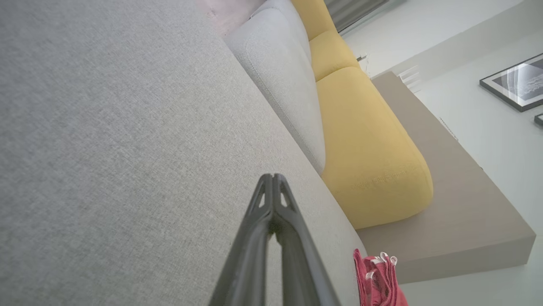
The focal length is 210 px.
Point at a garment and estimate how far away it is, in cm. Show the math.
Pixel: (380, 281)
Edges: (357, 280), (396, 275)
Apparent size = √((396 - 357)² + (280 - 275)²) = 39 px
Actual size ≈ 8.4 cm
Depth = focal length · actual size / apparent size = 210 · 8.4 / 39 = 45.2 cm
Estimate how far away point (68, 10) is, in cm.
15.5
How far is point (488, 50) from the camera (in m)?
1.55
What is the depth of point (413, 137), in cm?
114.9
